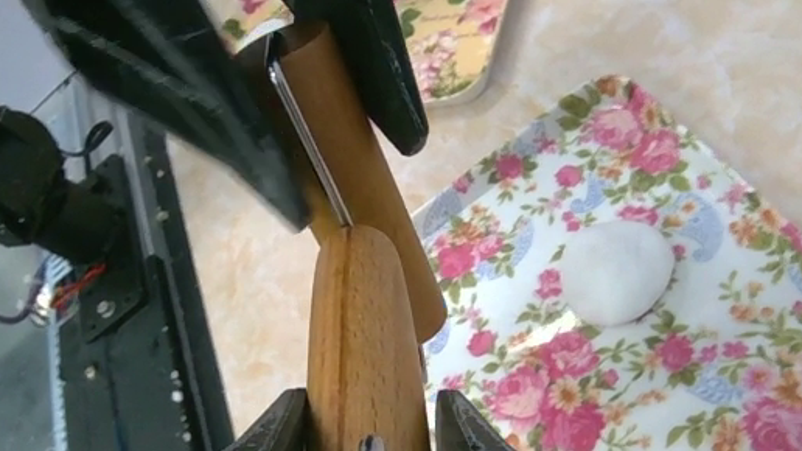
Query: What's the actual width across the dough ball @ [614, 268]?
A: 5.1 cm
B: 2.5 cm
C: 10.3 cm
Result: A: 5.1 cm
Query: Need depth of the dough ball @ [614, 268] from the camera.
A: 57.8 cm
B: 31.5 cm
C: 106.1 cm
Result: B: 31.5 cm
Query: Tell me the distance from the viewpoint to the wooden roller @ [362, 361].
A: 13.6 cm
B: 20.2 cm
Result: A: 13.6 cm
